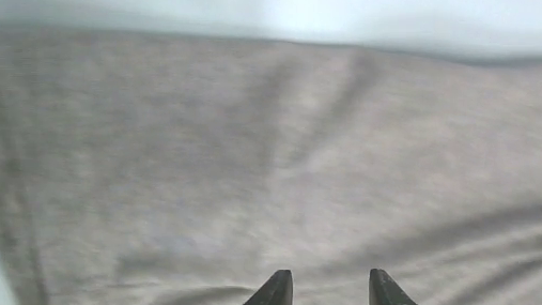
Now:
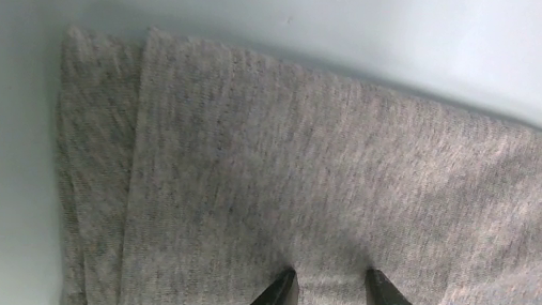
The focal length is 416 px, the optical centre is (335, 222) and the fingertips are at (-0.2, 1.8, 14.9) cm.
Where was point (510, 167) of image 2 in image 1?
[282, 73]
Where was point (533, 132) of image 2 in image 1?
[288, 44]
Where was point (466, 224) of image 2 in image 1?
[266, 121]
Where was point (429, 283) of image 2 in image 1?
[255, 170]
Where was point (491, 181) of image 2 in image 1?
[271, 86]
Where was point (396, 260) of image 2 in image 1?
[224, 159]
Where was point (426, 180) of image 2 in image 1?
[221, 95]
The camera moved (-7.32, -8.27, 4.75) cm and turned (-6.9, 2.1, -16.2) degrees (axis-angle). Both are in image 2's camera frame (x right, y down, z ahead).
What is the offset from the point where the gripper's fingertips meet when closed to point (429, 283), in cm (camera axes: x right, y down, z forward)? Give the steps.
In image 1: (255, 170)
Lens distortion: small
Without the rotation = (255, 170) rotated by (6.9, -2.1, 16.2) degrees = (262, 95)
Shift in y = 95 - 283 = -188 px
Pixels from centre = 95 - 222 = -127 px
Depth = (focal length * move down - pixels from centre * move ahead) / shift = (416 * (-8.27) - (-127) * 4.75) / (-188) = (-3440.32 - (-603.25)) / (-188) = -2837.07 / (-188) = 15.1 cm
Right of the camera = (x - centre x) * depth / focal length = (429 - 335) * 15.1 / 416 = 3.4 cm
Down from the camera = (y - centre y) * depth / focal length = (283 - 222) * 15.1 / 416 = 2.2 cm
From the fingertips = (right, down, depth) - fingertips = (3.4, 2.2, 15.1) - (-0.2, 1.8, 14.9) = (3.6, 0.4, 0.2) cm
Would closing now pinch that exact spot? maybe
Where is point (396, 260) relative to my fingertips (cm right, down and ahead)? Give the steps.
In image 1: (224, 159)
Lens distortion: small
Without the rotation = (224, 159) rotated by (6.9, -2.1, 16.2) degrees = (234, 74)
Shift in y = 74 - 260 = -186 px
Pixels from centre = 74 - 222 = -148 px
Depth = (focal length * move down - pixels from centre * move ahead) / shift = (416 * (-8.27) - (-148) * 4.75) / (-186) = (-3440.32 - (-703)) / (-186) = -2737.32 / (-186) = 14.7 cm
Right of the camera = (x - centre x) * depth / focal length = (396 - 335) * 14.7 / 416 = 2.2 cm
Down from the camera = (y - centre y) * depth / focal length = (260 - 222) * 14.7 / 416 = 1.3 cm
From the fingertips = (right, down, depth) - fingertips = (2.2, 1.3, 14.7) - (-0.2, 1.8, 14.9) = (2.4, -0.5, -0.2) cm
Would closing now pinch that exact spot? maybe
